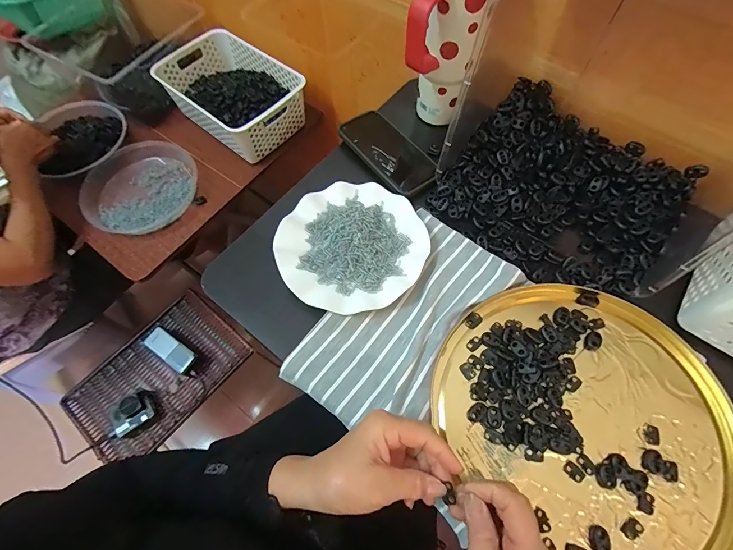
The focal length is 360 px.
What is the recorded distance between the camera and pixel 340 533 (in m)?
0.325

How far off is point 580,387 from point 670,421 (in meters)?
0.087

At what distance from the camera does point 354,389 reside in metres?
0.392

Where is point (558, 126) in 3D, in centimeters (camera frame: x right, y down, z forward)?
(25.3, -19.6, 47.0)

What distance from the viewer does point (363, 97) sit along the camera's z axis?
2.446 feet

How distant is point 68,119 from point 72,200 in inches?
10.54

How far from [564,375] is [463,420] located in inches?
4.73

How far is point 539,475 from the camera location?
1.145ft

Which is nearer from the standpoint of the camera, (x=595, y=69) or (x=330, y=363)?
(x=330, y=363)

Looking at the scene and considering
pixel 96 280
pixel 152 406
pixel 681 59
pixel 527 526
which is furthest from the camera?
pixel 96 280

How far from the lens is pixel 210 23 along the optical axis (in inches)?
35.05

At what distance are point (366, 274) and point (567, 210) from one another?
0.280m

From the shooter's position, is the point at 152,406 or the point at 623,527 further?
the point at 152,406

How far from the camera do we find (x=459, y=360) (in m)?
0.399

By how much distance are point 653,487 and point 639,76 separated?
0.449 m

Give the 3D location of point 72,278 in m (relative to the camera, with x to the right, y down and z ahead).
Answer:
(-0.688, 0.009, 0.834)

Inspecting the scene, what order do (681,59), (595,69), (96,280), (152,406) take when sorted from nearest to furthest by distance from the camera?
1. (681,59)
2. (595,69)
3. (152,406)
4. (96,280)

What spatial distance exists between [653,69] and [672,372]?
13.54 inches

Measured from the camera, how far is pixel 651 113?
0.435 m

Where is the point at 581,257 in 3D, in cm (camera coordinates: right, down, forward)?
(27.0, -2.2, 44.7)

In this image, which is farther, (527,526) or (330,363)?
(330,363)

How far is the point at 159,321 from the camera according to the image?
35.02 inches

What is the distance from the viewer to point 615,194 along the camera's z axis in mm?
460
